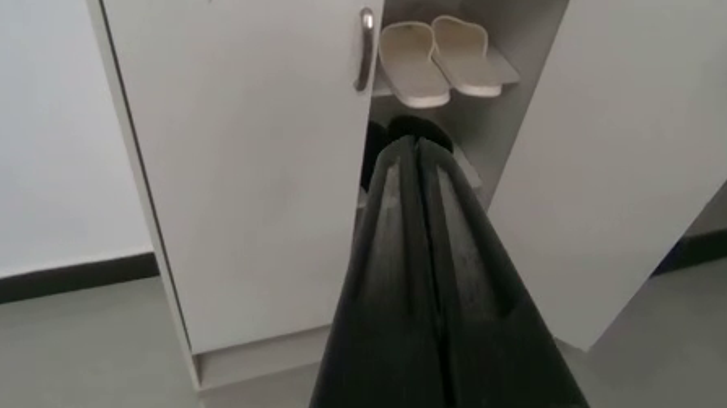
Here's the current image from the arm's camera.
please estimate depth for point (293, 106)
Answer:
~52.4 centimeters
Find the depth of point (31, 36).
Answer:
~66.7 centimeters
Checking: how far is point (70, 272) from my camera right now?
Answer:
~96.9 centimeters
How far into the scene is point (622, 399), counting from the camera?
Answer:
~99.1 centimeters
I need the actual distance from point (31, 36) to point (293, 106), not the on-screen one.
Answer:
~39.8 centimeters
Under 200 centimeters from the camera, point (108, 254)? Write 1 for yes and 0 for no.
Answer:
1
